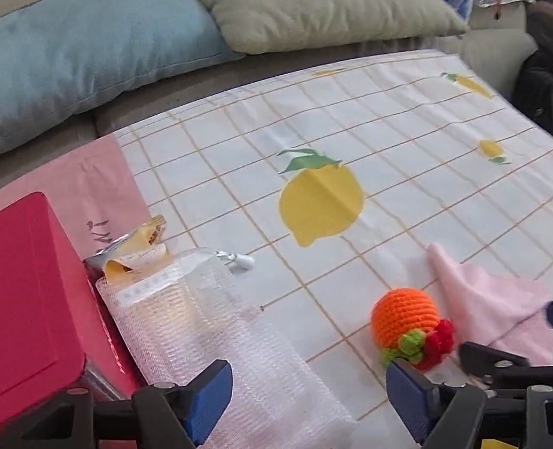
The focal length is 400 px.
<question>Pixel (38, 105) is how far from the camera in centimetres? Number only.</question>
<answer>40</answer>
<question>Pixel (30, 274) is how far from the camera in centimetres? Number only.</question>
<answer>14</answer>
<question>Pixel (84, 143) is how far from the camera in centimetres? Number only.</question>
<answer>49</answer>
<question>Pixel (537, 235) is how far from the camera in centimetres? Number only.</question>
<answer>30</answer>
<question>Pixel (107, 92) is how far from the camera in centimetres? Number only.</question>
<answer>45</answer>
